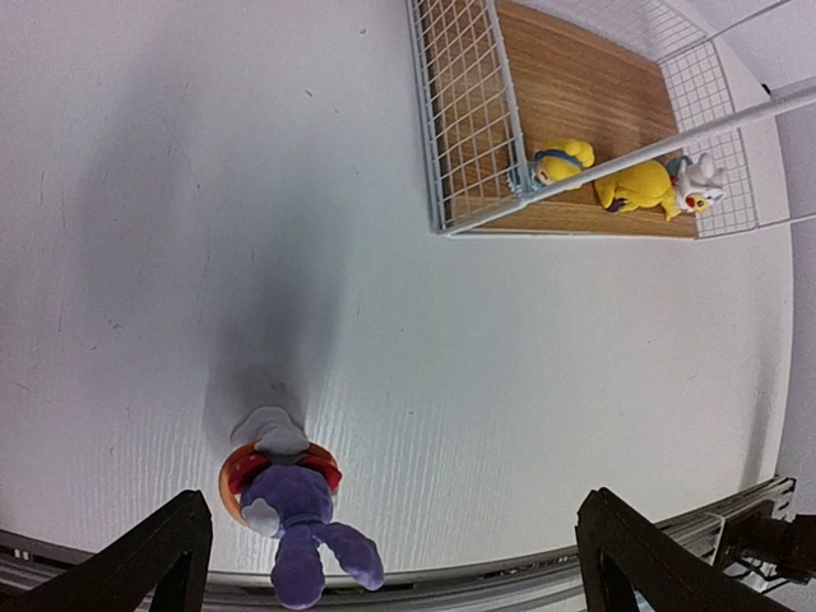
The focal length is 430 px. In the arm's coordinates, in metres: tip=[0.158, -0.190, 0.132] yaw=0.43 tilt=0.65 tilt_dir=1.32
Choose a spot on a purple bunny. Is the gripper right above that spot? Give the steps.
Purple bunny: pixel (287, 504)
Going straight down, the gripper lands at: (304, 433)
Offset right in the picture ≈ -0.014 m
Offset up in the picture ≈ -0.019 m
Picture right, in the arm's axes = (cos(yaw), sin(yaw)) = (cos(0.43), sin(0.43)) = (0.909, 0.417)
Picture up, in the arm's axes = (-sin(yaw), cos(yaw)) = (-0.417, 0.909)
Move = offset right × picture right + offset up × picture up = -0.014 × (0.909, 0.417) + (-0.019) × (-0.417, 0.909) = (-0.005, -0.023) m
New position = tip + move = (0.158, -0.190) + (-0.005, -0.023) = (0.153, -0.213) m
Distance to move = √((-0.005)² + (-0.023)²) = 0.024 m
Lined up (within 0.02 m)? 0.024 ≥ 0.02, so no
